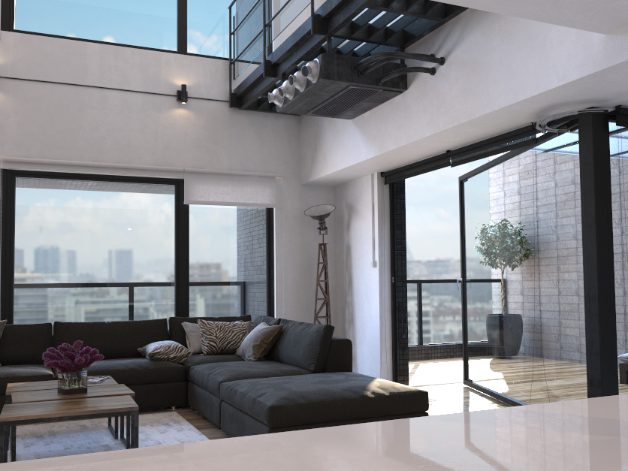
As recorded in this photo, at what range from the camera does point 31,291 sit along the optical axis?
6.14 metres

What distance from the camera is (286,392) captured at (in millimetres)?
3736

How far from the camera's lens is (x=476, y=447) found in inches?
42.2

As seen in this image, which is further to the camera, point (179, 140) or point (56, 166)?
point (179, 140)

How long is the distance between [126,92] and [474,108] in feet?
11.9

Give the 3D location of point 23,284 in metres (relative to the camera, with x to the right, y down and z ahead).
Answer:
(-2.63, 0.44, 6.12)

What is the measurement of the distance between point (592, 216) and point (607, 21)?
4.25 ft

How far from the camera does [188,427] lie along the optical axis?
458 centimetres

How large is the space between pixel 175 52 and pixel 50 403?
4.19 m

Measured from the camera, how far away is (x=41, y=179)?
6240 mm

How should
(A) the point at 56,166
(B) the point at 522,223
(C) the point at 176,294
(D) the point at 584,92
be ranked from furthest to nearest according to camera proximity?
(C) the point at 176,294, (A) the point at 56,166, (B) the point at 522,223, (D) the point at 584,92

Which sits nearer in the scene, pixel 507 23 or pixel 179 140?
pixel 507 23

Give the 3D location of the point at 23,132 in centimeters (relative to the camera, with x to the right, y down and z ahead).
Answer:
(-263, -93, 613)

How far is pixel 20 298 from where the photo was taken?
610 centimetres

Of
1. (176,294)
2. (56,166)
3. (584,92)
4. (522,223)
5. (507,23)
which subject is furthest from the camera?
(176,294)

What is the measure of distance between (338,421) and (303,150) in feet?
12.9

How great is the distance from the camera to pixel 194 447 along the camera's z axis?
1111 millimetres

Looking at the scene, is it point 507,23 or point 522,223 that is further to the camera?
point 522,223

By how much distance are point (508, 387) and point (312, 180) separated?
2846 millimetres

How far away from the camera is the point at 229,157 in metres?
6.87

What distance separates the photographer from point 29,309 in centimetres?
612

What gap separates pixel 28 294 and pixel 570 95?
487 cm

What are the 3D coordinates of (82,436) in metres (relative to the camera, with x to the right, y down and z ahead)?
(-1.52, 1.31, 4.39)
